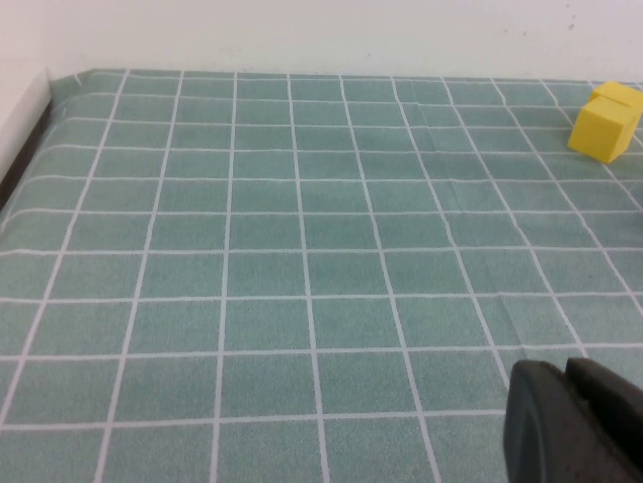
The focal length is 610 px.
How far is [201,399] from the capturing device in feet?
0.971

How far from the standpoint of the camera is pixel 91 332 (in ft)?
1.063

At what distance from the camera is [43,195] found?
415 millimetres

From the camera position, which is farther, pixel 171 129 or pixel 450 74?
pixel 450 74

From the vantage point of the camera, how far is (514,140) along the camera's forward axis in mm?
517

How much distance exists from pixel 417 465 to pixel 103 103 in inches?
15.56

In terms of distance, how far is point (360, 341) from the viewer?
1.085ft

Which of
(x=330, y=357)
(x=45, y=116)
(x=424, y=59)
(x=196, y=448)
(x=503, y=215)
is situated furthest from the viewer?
(x=424, y=59)

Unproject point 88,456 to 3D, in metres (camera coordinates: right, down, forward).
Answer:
(-0.101, 0.093, 0.269)

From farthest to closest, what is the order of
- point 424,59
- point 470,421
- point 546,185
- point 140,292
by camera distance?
point 424,59 → point 546,185 → point 140,292 → point 470,421

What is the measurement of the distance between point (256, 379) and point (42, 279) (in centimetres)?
14.1

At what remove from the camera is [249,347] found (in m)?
0.322

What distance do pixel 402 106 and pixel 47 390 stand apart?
37.9 cm

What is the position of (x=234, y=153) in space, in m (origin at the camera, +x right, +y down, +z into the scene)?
(-0.067, -0.068, 0.474)

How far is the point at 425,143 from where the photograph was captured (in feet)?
1.657

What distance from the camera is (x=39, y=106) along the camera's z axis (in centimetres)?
55.0

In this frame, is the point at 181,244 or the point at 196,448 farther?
the point at 181,244

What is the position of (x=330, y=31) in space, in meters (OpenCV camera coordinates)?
(0.008, -0.194, 0.575)

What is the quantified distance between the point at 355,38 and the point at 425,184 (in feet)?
0.650

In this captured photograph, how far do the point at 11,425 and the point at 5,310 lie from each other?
0.077 metres

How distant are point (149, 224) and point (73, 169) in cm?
8.8

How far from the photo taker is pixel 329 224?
0.411 metres

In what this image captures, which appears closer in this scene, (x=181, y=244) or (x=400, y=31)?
(x=181, y=244)
